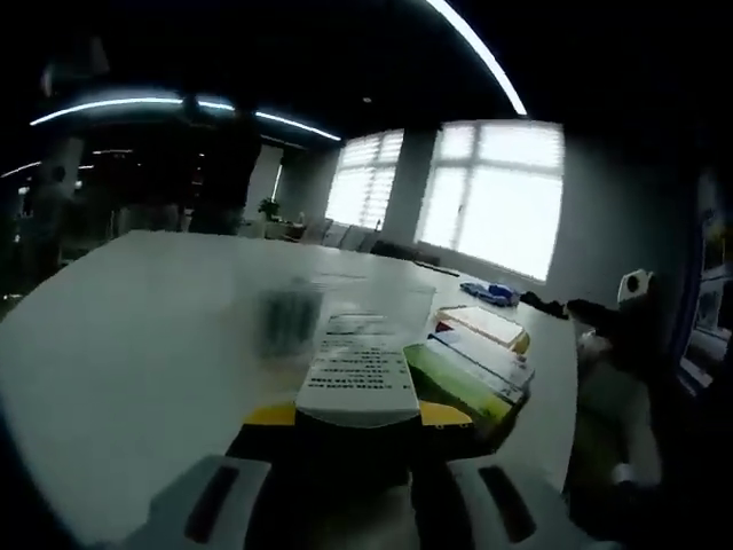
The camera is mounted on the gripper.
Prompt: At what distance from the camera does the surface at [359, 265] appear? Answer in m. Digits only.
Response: 0.923

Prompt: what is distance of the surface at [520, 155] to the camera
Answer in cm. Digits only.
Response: 198.3

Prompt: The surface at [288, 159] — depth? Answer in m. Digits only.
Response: 6.113

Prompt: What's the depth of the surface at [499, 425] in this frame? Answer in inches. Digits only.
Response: 5.5

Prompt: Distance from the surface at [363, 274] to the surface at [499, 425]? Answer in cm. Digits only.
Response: 63.7

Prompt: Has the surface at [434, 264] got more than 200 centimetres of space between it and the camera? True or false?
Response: True.

